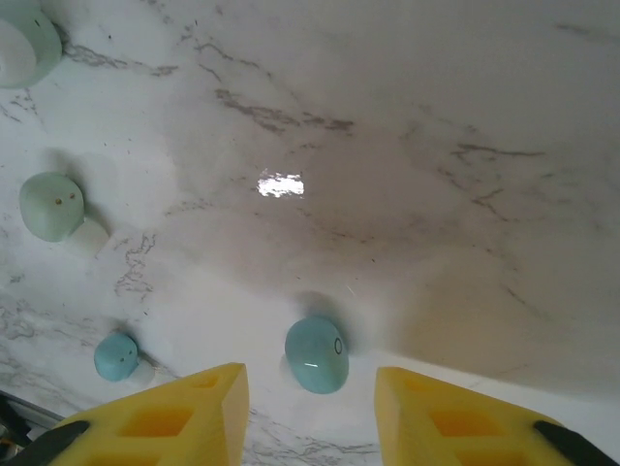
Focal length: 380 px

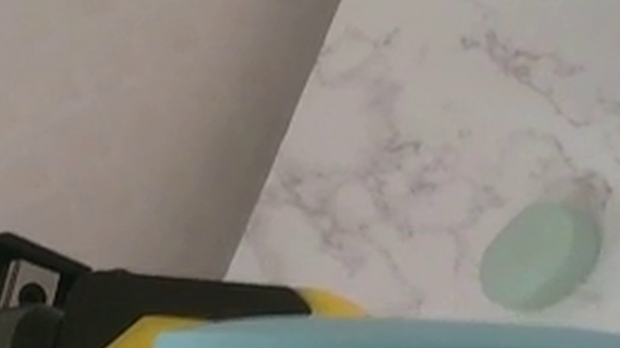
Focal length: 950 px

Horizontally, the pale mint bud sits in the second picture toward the right.
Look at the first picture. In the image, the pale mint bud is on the left.
